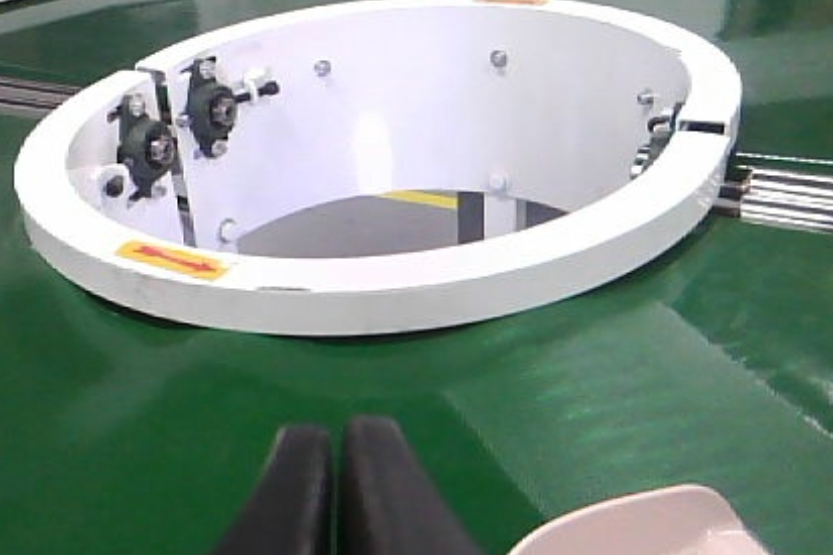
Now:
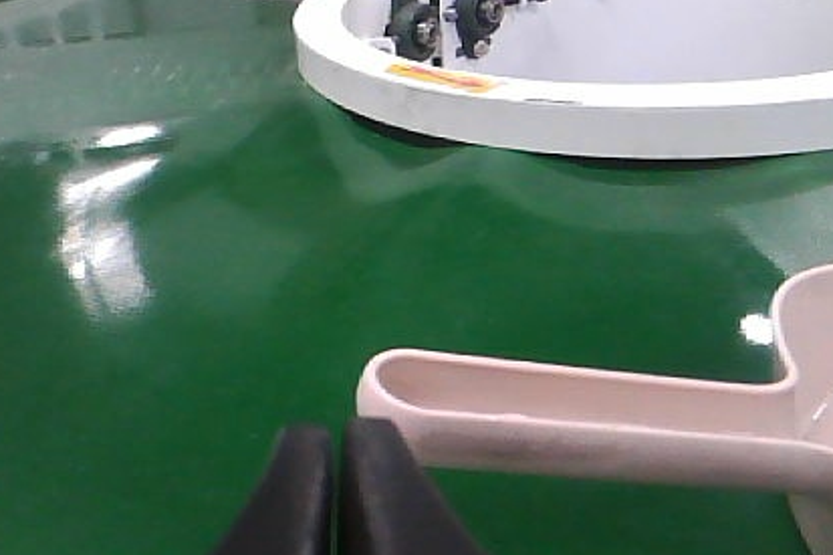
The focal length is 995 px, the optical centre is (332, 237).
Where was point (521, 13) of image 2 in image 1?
[254, 107]
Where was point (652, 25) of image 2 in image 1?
[379, 107]
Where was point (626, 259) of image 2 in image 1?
hidden
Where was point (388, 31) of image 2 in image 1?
[120, 154]
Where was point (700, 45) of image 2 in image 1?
[424, 123]
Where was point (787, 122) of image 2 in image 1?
[496, 289]
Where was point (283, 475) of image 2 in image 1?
on the gripper
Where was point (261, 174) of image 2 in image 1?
out of view
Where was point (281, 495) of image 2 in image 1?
on the gripper
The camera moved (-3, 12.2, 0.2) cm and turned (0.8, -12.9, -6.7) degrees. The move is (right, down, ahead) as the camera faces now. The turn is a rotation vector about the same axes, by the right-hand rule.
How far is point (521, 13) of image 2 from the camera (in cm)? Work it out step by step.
Match in image 1: (254, 107)
Lens distortion: small
Corrected for the turn = (254, 107) rotated by (-0.8, 12.9, 6.7) degrees = (494, 125)
Shift in y = 125 - 13 = 112 px
Pixels from centre = 125 - 237 = -112 px
Depth = (focal length * move down - pixels from centre * move ahead) / shift = (995 * 12.2 - (-112) * 0.2) / 112 = (12139 - (-22.4)) / 112 = 12161.4 / 112 = 108.6 cm
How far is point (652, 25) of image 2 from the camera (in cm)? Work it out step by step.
Match in image 1: (379, 107)
Lens distortion: small
Corrected for the turn = (379, 107) rotated by (-0.8, 12.9, 6.7) degrees = (624, 136)
Shift in y = 136 - 25 = 111 px
Pixels from centre = 136 - 237 = -101 px
Depth = (focal length * move down - pixels from centre * move ahead) / shift = (995 * 12.2 - (-101) * 0.2) / 111 = (12139 - (-20.2)) / 111 = 12159.2 / 111 = 109.5 cm
